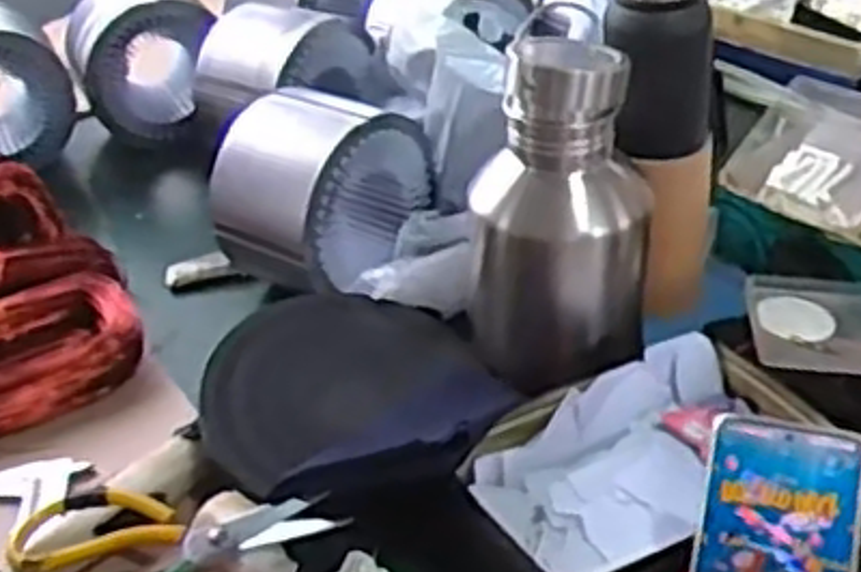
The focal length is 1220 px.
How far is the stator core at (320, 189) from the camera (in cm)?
97.9
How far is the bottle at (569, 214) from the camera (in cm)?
80.4
